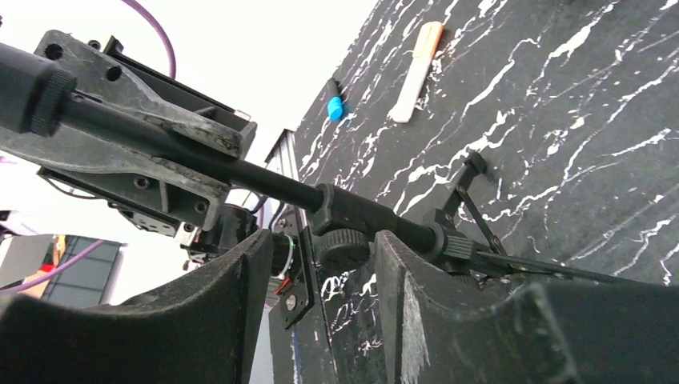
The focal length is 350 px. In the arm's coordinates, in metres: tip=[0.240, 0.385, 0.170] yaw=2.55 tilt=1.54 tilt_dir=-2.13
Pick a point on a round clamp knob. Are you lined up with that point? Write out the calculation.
Round clamp knob: pixel (343, 246)
Spot straight below the gripper: (321, 236)
Error right in the picture ≈ 0.013 m
Error up in the picture ≈ -0.010 m
Picture right, in the arm's axes = (cos(yaw), sin(yaw)) = (cos(2.55), sin(2.55)) = (-0.830, 0.558)
Picture up, in the arm's axes = (-sin(yaw), cos(yaw)) = (-0.558, -0.830)
Move = error right × picture right + error up × picture up = 0.013 × (-0.830, 0.558) + (-0.010) × (-0.558, -0.830) = (-0.005, 0.016) m
Target = tip + move = (0.240, 0.385) + (-0.005, 0.016) = (0.235, 0.401) m
Length of the move = √((-0.005)² + 0.016²) = 0.017 m
Lined up (within 0.02 m)? 0.017 < 0.02, so yes
